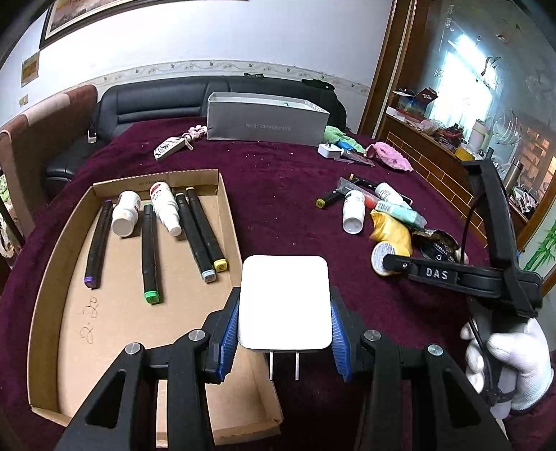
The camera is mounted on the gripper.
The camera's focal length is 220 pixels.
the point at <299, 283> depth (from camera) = 0.11 meters.
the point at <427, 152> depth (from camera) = 0.98 meters.
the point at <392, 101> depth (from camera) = 1.20 meters.
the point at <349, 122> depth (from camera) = 1.82 meters.
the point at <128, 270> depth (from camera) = 0.19 meters.
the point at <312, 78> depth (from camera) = 1.51 meters.
